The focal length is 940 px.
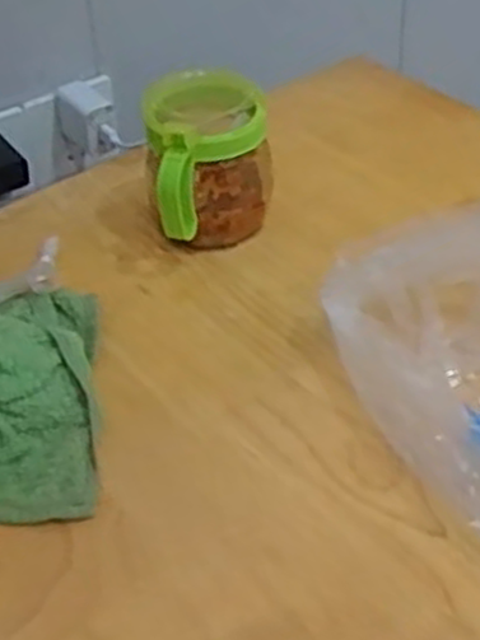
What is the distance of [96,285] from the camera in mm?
614

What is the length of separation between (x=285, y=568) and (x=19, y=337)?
19.7 centimetres

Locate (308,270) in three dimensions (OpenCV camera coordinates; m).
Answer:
(0.046, -0.033, 0.622)

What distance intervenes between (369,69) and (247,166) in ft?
0.937

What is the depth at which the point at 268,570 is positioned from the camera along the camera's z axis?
1.503 feet

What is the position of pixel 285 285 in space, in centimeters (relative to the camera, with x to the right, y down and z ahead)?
(3.0, -2.3, 61.2)

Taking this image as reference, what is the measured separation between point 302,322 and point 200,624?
0.684 ft

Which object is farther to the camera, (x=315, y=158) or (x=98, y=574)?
(x=315, y=158)

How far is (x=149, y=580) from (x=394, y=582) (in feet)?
0.375

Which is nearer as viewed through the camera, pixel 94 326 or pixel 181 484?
pixel 181 484

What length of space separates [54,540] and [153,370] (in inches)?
4.70

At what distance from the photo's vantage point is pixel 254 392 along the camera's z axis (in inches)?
21.52

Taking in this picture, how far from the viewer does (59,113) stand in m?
0.791

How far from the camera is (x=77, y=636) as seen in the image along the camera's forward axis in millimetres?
440

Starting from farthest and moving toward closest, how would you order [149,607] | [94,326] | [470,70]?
[470,70], [94,326], [149,607]

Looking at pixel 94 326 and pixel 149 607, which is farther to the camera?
pixel 94 326

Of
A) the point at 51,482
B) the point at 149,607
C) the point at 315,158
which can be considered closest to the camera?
the point at 149,607

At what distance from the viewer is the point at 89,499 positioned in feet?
1.593

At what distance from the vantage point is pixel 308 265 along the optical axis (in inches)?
24.66

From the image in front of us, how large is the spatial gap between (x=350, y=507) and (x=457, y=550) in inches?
2.29

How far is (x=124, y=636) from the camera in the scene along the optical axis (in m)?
0.438

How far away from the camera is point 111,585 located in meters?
0.458

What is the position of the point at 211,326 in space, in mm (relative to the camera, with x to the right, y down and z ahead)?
(-17, 3, 585)
